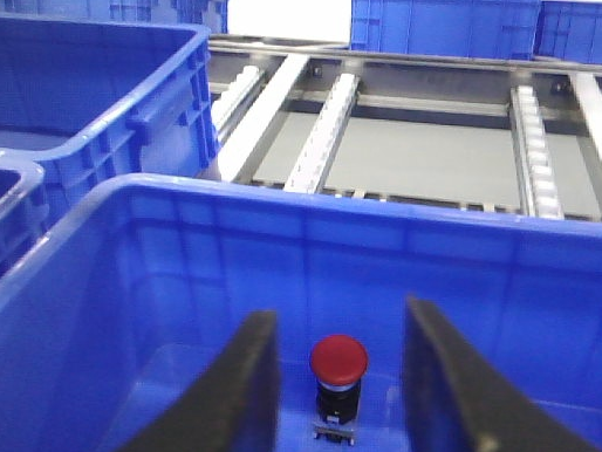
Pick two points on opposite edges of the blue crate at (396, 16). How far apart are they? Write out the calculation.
Real size ≈ 42.7 cm
Edges: (351, 16), (536, 24)
Size in pixels = sqrt((536 - 351)^2 + (24 - 16)^2) = 185 px
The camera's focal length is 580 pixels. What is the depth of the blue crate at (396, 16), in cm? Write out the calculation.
Distance = focal length * real size / size in pixels = 580 * 42.7 / 185 = 133.9 cm
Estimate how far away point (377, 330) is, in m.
0.433
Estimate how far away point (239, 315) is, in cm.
45.2
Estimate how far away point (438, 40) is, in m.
1.370
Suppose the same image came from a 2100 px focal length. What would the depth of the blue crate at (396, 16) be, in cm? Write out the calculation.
Distance = focal length * real size / size in pixels = 2100 * 42.7 / 185 = 484.7 cm
